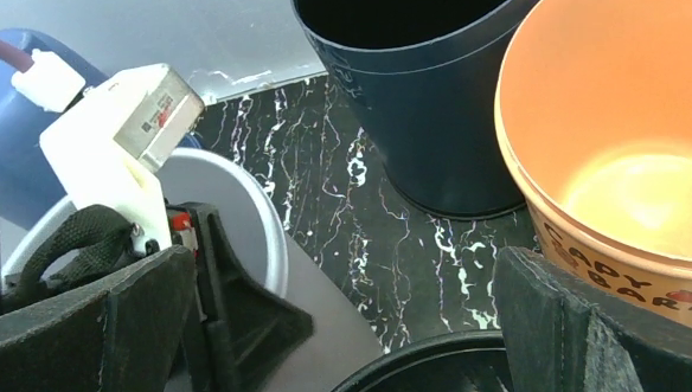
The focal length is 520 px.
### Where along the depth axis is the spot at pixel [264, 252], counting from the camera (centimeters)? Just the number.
31.2

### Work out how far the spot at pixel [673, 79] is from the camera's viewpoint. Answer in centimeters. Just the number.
41.6

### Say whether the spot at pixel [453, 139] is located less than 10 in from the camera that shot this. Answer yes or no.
No

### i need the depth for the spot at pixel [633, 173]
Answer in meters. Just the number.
0.510

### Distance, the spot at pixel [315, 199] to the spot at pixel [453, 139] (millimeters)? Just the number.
261

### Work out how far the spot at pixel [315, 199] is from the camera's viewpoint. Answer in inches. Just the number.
25.9

